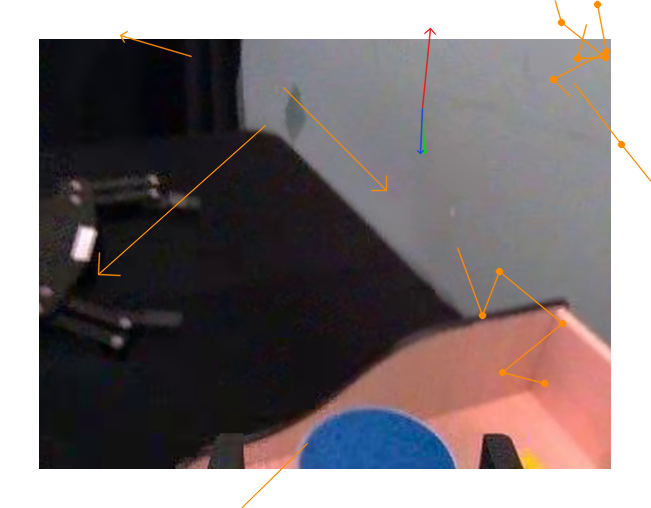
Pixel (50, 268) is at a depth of 11.6 inches.
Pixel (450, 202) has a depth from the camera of 18.9 inches.
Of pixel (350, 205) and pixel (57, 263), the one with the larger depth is pixel (350, 205).
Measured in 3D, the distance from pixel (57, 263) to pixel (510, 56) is 11.9 inches.
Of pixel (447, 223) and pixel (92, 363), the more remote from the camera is pixel (447, 223).
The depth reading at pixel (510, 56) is 15.1 inches.
